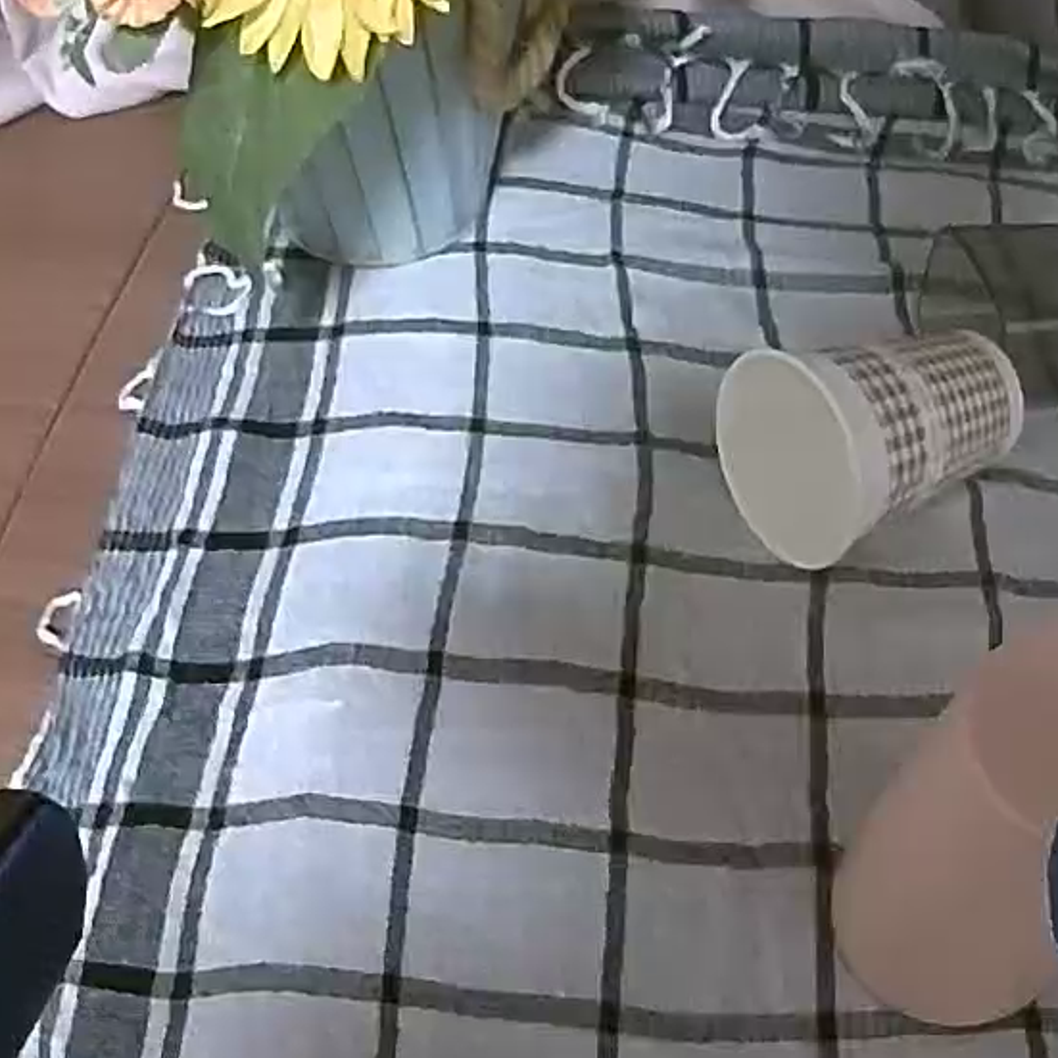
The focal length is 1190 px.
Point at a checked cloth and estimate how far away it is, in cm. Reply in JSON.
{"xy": [504, 736], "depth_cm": 35.1}
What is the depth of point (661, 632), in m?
0.38
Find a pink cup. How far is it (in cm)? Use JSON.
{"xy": [1003, 832], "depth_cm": 22.8}
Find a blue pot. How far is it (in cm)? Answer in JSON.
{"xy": [396, 160], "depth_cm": 45.5}
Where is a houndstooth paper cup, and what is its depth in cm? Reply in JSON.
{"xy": [868, 419], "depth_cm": 35.7}
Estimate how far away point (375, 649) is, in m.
0.37
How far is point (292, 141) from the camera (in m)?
0.35
